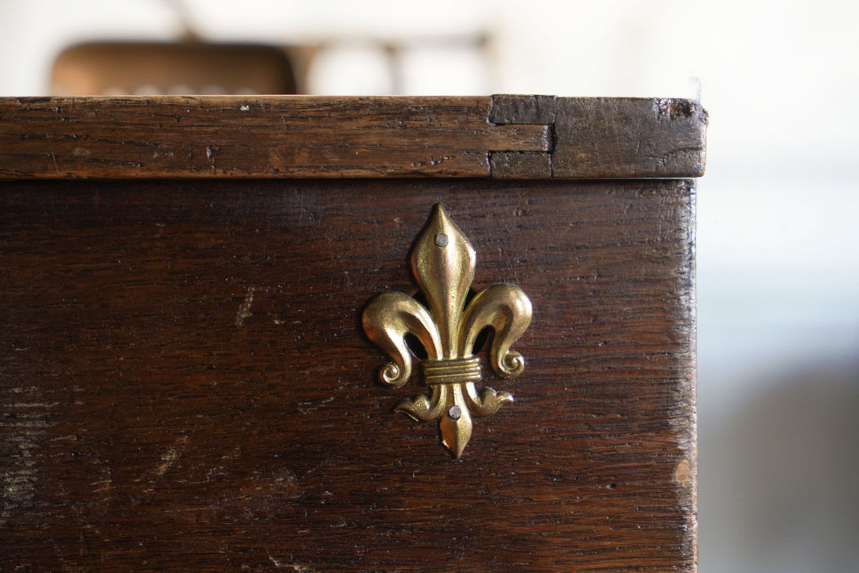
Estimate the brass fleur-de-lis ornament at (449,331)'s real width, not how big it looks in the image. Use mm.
around 41 millimeters
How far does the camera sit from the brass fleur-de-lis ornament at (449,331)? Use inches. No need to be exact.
around 8 inches
